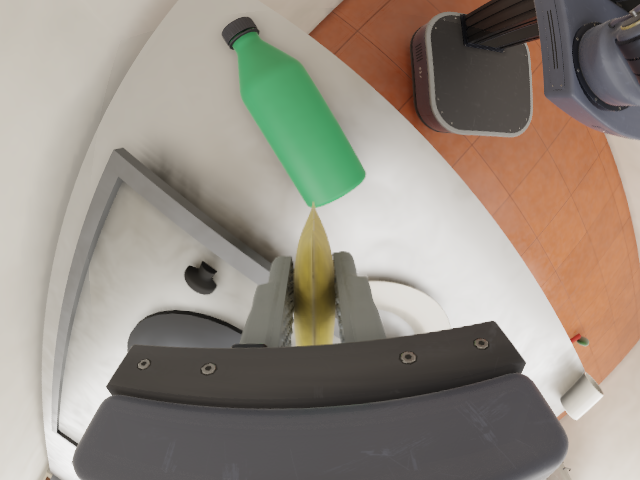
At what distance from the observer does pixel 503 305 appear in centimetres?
37.7

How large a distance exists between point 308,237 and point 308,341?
0.050 metres

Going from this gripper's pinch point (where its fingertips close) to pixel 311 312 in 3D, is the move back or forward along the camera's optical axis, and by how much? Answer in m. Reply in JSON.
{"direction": "back", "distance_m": 0.040}

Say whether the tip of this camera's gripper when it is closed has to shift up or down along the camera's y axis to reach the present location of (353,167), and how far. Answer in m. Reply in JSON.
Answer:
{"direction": "up", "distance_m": 0.079}

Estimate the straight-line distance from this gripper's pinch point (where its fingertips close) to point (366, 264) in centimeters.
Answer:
18.9

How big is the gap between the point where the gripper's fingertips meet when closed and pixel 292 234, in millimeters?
167

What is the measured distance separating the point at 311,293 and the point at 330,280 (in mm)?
15

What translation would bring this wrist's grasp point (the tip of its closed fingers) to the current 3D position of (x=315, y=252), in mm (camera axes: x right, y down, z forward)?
(2, -12, -50)

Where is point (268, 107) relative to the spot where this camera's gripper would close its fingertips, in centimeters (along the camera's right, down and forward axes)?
(-3.8, -12.4, 5.8)

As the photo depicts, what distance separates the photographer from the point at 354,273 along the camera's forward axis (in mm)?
136

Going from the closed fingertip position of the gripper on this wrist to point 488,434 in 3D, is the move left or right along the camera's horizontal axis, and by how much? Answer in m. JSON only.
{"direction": "right", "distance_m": 0.036}

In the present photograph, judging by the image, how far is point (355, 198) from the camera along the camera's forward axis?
312mm

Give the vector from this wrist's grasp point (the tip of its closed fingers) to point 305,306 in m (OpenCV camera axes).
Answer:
(-0.003, 0.012, -0.037)

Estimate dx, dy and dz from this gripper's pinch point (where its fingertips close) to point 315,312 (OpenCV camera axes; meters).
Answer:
(0.002, 0.014, -0.041)

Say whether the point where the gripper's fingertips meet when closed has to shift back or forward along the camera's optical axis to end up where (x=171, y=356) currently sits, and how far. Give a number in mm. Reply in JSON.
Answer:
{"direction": "back", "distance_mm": 92}

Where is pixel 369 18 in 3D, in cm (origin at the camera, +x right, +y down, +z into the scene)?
(20.7, -92.7, 98.2)

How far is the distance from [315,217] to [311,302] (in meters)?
0.044

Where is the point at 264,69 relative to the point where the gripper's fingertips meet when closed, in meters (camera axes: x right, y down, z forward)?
(-0.041, -0.155, 0.046)

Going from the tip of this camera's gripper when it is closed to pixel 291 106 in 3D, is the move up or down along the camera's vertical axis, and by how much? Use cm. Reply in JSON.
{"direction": "up", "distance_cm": 12.3}

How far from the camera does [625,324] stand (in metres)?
1.798
